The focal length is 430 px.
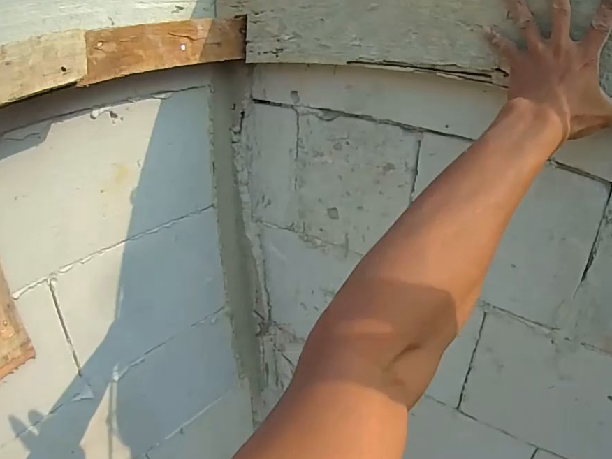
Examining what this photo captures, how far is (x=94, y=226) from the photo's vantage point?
0.566m

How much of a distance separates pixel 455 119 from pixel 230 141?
38.8 centimetres

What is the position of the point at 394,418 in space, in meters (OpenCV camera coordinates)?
(0.042, 0.093, 0.195)

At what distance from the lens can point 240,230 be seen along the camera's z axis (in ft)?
2.544

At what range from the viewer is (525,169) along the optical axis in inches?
10.52

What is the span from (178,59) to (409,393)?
50.2 centimetres

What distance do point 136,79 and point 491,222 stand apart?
0.513 metres

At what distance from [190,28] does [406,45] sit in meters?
0.289

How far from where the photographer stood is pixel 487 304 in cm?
52.2

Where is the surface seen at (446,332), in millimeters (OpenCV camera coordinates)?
(82, 60, 238)

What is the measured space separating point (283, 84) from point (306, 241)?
0.825ft

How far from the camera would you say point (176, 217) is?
26.68 inches

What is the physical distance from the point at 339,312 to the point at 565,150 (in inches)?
13.44

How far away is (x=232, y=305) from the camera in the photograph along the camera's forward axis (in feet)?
2.699

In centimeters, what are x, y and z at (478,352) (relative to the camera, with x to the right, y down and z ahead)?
(23.7, 16.9, 54.5)

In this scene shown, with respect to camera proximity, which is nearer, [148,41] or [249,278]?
[148,41]

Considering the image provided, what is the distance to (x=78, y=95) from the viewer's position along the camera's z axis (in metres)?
0.499

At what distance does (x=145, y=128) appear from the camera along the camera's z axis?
59.0 centimetres

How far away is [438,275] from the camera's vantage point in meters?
0.230
